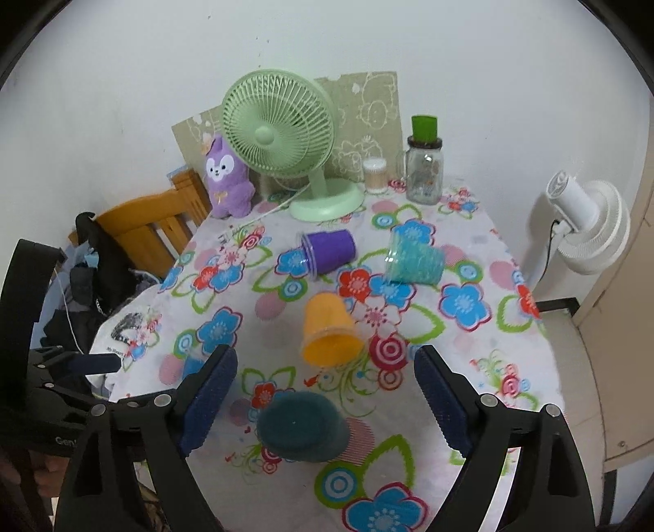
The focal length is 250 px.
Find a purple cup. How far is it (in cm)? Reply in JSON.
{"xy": [325, 250], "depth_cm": 37.3}
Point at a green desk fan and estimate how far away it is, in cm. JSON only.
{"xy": [278, 117], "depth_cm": 32.5}
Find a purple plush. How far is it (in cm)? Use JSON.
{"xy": [230, 187], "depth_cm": 56.1}
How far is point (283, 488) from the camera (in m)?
0.20
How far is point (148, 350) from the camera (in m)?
0.37
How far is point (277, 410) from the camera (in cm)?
16.7
